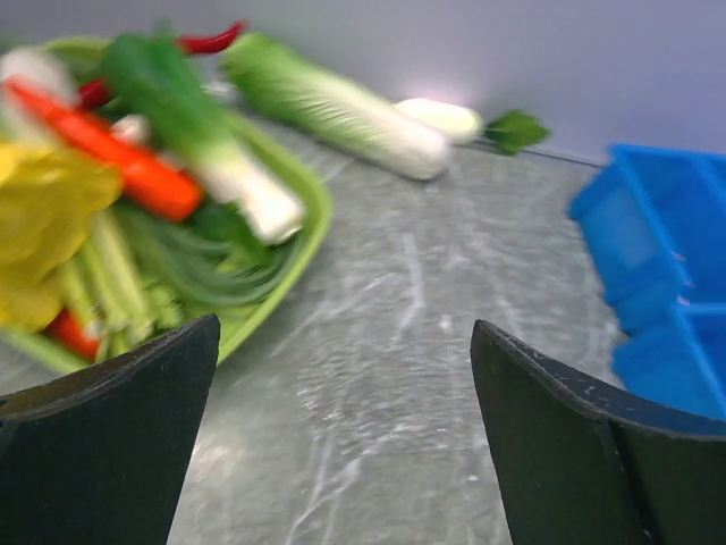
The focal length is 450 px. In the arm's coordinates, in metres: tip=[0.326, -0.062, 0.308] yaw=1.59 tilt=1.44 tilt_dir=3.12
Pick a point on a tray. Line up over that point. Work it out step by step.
Tray: pixel (313, 198)
Spot straight below the gripper: (265, 462)
Error right in the picture ≈ 0.013 m
Error up in the picture ≈ 0.241 m
Picture right, in the arm's axes = (cos(yaw), sin(yaw)) = (cos(1.59), sin(1.59)) = (-0.019, 1.000)
Picture up, in the arm's axes = (-sin(yaw), cos(yaw)) = (-1.000, -0.019)
Move = error right * picture right + error up * picture up = 0.013 * (-0.019, 1.000) + 0.241 * (-1.000, -0.019) = (-0.241, 0.008) m
New position = tip + move = (0.326, -0.062) + (-0.241, 0.008) = (0.085, -0.054) m
Length of the move = sqrt((-0.241)^2 + 0.008^2) = 0.241 m
Lined up before moving (within 0.02 m)? 0.241 >= 0.02, so no
